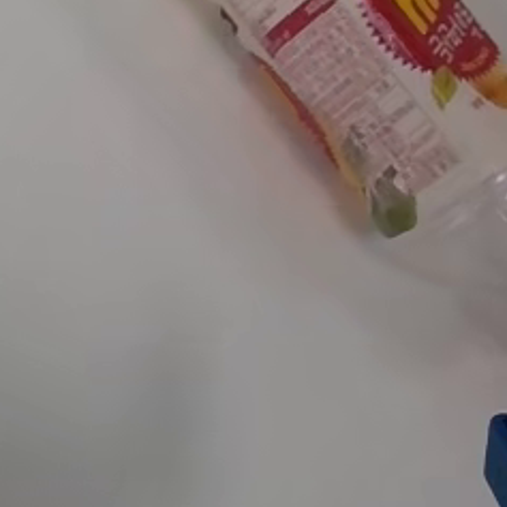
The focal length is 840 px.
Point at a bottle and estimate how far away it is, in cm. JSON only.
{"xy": [443, 155], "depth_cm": 25.9}
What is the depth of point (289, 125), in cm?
31.3
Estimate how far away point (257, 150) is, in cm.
30.7
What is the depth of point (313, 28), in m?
0.27
